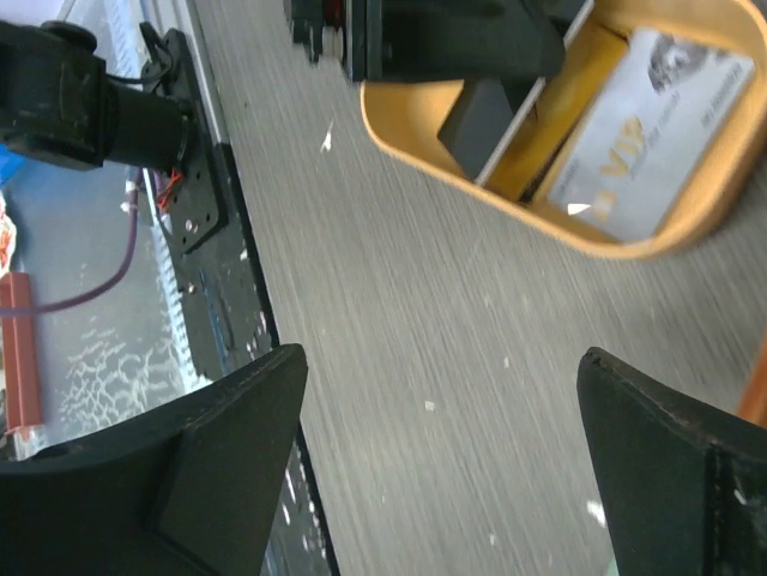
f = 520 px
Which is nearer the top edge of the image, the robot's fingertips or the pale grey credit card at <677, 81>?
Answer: the pale grey credit card at <677, 81>
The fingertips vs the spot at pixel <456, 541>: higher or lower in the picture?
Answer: higher
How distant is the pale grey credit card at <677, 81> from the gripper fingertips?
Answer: approx. 6.4 in
